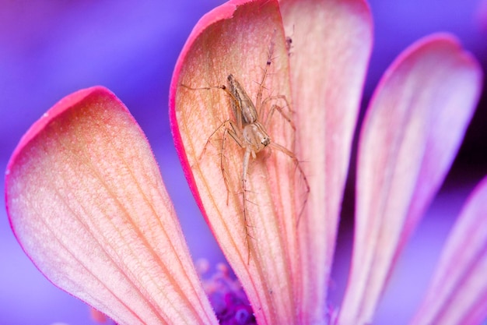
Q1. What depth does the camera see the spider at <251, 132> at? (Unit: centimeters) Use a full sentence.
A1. Along the camera's viewing axis, the spider at <251, 132> is 7.3 centimeters out.

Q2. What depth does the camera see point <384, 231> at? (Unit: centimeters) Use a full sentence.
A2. Along the camera's viewing axis, point <384, 231> is 8.5 centimeters out.

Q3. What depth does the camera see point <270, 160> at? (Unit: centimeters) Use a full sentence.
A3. Along the camera's viewing axis, point <270, 160> is 7.7 centimeters out.

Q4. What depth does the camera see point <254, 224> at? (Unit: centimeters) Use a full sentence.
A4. Along the camera's viewing axis, point <254, 224> is 7.5 centimeters out.

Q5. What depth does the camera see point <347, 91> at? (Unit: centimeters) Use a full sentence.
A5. Along the camera's viewing axis, point <347, 91> is 8.1 centimeters out.

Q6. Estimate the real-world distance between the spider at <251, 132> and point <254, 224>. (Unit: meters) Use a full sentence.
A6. Taking depth into account, the spider at <251, 132> and point <254, 224> are 0.008 meters apart.

